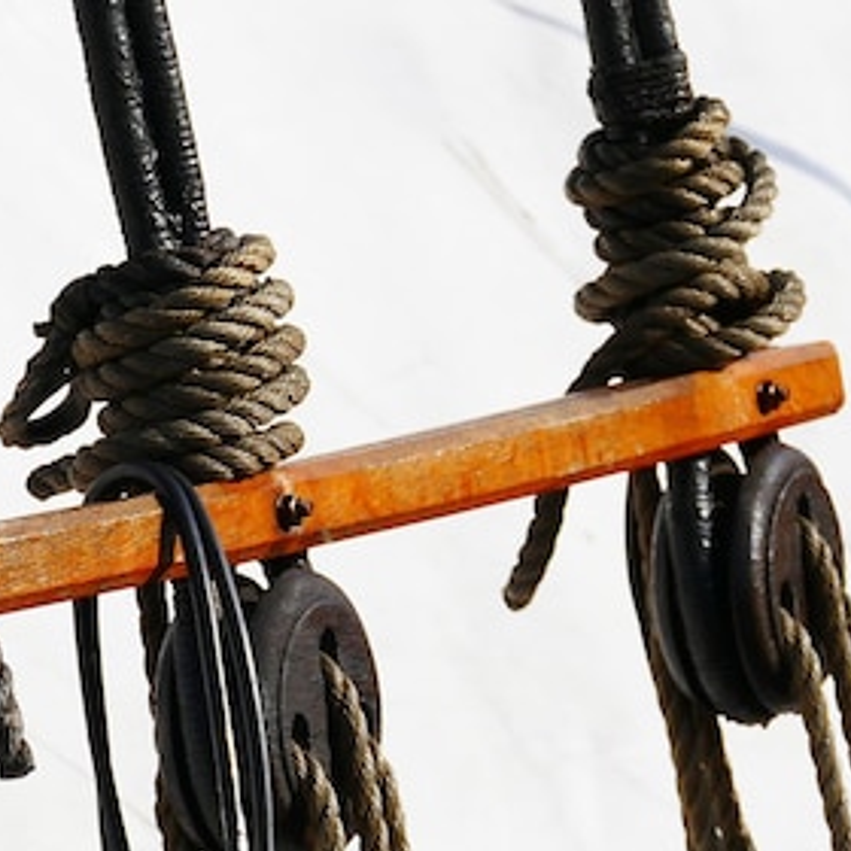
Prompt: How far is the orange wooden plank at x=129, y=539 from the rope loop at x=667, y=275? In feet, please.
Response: 1.5 feet

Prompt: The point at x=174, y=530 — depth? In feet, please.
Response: 8.6 feet

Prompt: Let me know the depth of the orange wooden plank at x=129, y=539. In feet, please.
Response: 8.6 feet

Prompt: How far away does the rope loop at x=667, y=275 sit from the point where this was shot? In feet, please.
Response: 9.5 feet

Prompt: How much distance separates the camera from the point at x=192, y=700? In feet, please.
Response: 8.7 feet

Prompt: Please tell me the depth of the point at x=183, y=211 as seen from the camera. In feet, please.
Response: 8.9 feet

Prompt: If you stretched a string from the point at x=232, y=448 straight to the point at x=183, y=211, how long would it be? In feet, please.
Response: 0.5 feet

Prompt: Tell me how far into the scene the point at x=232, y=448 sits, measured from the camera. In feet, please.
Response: 8.7 feet

